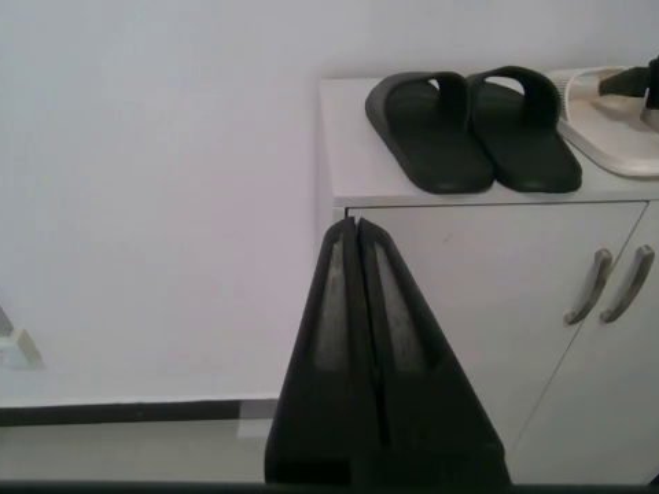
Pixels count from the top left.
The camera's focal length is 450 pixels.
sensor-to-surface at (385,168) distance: 0.301 metres
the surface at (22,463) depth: 0.722 metres
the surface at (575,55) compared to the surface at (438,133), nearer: the surface at (438,133)
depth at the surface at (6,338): 0.623 metres
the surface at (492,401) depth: 0.439 metres
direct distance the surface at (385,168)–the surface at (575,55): 0.323 metres
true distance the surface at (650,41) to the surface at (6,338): 0.890 metres
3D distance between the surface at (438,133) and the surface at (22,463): 0.843 metres
